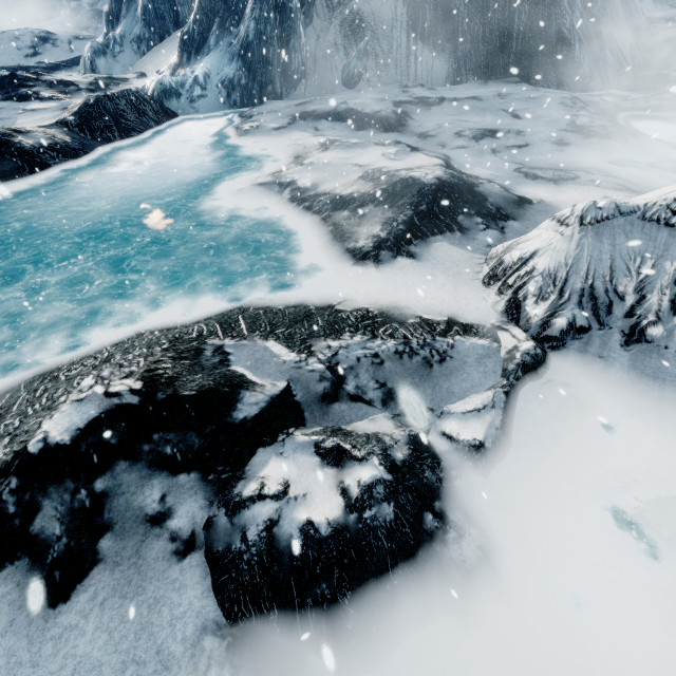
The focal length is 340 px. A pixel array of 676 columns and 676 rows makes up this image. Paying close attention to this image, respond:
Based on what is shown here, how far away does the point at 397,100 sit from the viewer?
47.8 feet

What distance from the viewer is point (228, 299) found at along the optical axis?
229 inches

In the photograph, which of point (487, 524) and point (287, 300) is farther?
point (287, 300)

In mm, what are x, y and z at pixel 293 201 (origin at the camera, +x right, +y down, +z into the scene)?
(-1098, -3345, 8266)

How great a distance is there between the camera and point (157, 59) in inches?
906

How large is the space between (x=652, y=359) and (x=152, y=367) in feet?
19.3

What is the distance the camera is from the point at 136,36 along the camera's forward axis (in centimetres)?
2412

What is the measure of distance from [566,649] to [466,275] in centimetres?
477

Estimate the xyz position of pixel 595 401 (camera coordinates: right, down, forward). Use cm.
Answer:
(312, 78, 410)

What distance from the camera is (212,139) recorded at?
13.6 metres

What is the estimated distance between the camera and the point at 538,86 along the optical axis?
18.1 m

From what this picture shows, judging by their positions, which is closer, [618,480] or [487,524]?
[487,524]

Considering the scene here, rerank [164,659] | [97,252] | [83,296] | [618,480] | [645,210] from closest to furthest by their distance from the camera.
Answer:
1. [164,659]
2. [618,480]
3. [645,210]
4. [83,296]
5. [97,252]

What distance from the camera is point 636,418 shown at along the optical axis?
155 inches

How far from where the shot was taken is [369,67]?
17766 millimetres

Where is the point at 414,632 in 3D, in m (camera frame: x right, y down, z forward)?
(0.61, 2.33, 2.68)

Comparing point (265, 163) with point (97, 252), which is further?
point (265, 163)

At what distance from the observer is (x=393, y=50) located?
17750mm

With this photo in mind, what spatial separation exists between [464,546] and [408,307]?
3.23 meters

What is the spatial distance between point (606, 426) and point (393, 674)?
3370mm

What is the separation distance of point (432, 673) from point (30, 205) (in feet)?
42.2

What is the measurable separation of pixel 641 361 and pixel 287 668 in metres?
5.02

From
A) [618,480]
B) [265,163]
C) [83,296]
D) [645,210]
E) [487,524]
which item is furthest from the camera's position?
[265,163]
